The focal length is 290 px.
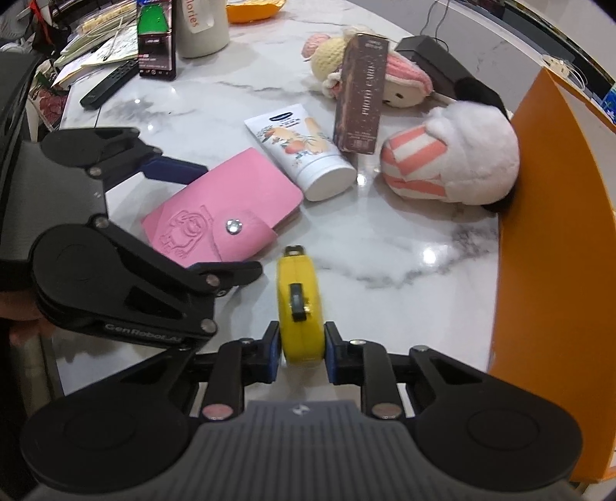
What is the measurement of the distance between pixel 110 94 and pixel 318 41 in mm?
272

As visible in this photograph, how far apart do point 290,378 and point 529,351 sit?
0.469 feet

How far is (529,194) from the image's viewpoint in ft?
0.523

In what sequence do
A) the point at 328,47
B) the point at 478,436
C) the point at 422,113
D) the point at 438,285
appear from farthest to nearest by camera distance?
the point at 422,113 → the point at 328,47 → the point at 438,285 → the point at 478,436

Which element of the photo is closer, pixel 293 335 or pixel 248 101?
pixel 293 335

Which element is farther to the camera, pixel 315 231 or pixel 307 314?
pixel 315 231

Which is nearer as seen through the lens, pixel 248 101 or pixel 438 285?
pixel 438 285

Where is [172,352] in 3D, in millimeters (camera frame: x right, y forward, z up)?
(-43, 84, -30)

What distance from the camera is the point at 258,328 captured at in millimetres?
170

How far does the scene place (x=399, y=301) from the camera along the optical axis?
0.179 metres

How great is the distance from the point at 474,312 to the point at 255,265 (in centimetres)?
15.3

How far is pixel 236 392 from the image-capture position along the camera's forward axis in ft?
0.210

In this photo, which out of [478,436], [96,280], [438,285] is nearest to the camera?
[478,436]

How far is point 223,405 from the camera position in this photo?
5.9 cm

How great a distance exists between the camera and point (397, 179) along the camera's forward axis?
0.595 feet

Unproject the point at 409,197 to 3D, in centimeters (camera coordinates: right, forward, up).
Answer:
(8.2, 20.9, 4.8)

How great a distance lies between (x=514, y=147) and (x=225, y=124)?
9.44 inches

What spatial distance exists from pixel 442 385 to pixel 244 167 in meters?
0.178

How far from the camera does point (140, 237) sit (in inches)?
7.54

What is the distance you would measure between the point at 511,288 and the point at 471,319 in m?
0.037

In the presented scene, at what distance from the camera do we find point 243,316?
173 mm

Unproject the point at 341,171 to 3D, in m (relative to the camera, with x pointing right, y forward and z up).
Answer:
(0.025, 0.185, 0.058)

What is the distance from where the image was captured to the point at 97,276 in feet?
0.303
